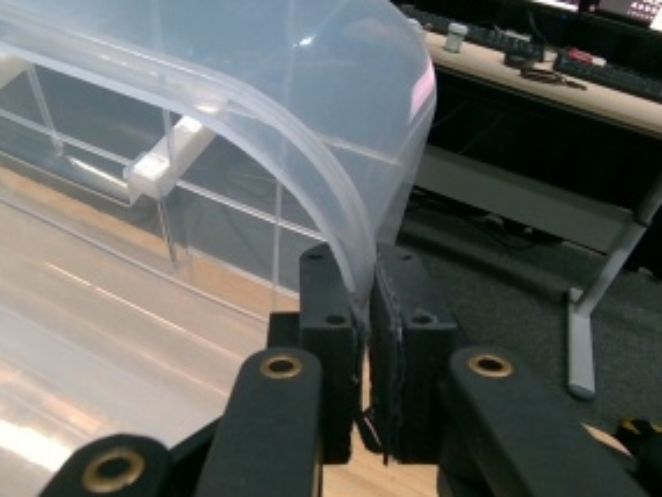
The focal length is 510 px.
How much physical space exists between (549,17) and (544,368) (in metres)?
0.977

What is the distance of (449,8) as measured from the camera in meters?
1.452

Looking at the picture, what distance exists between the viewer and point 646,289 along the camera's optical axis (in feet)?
6.331

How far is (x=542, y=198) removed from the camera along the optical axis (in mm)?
1577

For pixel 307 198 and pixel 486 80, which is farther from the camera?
pixel 486 80

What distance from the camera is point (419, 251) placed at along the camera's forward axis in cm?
181.9

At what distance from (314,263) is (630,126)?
1018mm

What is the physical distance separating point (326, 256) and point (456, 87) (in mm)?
971

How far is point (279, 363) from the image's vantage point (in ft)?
0.236

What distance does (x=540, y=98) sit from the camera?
976 mm

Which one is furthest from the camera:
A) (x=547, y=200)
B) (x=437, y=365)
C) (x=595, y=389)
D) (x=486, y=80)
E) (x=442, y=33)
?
(x=547, y=200)

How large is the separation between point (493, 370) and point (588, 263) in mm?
2148

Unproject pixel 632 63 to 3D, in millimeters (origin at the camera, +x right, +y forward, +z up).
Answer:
(816, 1384, 500)

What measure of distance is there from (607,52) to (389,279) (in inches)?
62.49

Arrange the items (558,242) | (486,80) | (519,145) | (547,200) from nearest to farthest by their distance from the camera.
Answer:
(486,80)
(547,200)
(519,145)
(558,242)

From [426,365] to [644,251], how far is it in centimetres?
223.1

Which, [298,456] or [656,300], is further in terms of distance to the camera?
[656,300]

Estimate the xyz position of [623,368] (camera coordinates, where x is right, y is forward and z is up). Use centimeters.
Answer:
(87.9, 153.8, -36.0)

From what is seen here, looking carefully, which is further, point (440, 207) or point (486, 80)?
point (440, 207)

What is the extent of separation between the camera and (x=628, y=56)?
4.526 feet

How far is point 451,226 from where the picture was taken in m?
2.009

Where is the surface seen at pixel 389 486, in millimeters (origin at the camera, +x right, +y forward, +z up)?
(40, 346, -163)

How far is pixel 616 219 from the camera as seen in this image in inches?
59.72
